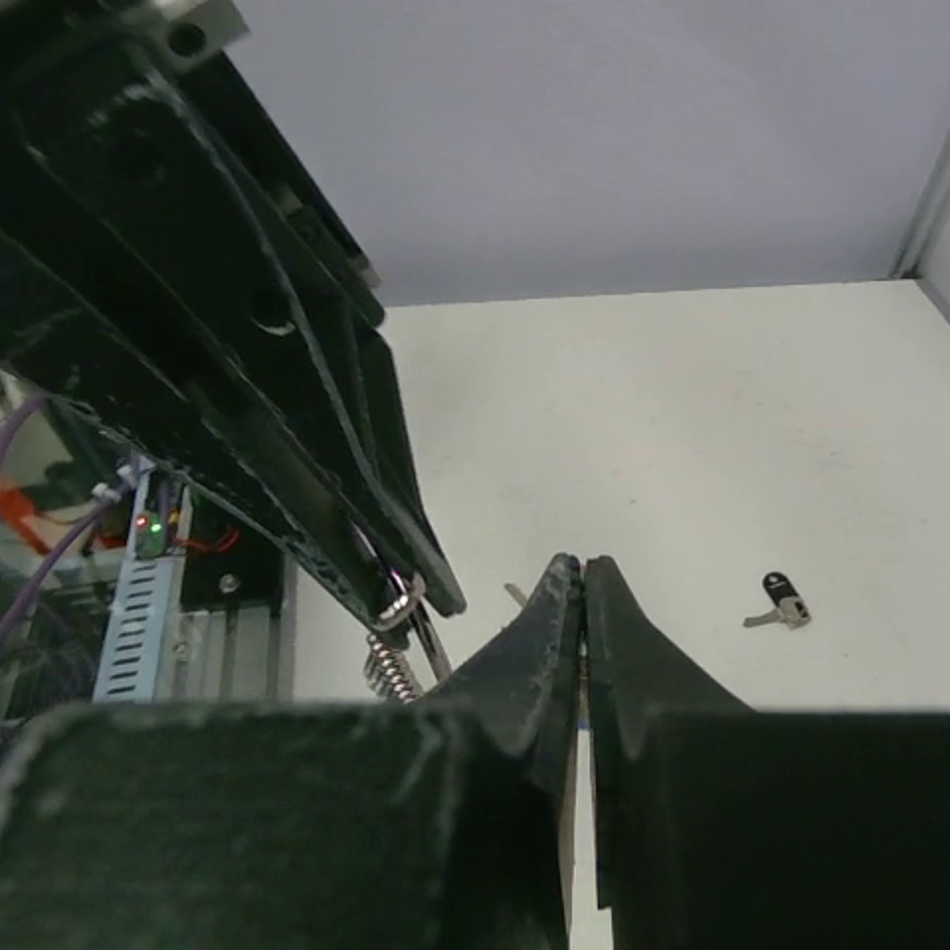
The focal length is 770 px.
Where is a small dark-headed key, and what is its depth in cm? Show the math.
Pixel: (778, 600)
Opposite edges: (776, 572), (776, 622)
Span in pixels = 622 - 572 = 50 px
Actual span: about 4.1 cm
Depth = focal length * actual span / span in pixels = 770 * 4.1 / 50 = 63.1 cm
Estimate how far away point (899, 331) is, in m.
0.86
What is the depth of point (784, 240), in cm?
91.6
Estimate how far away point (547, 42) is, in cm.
69.3
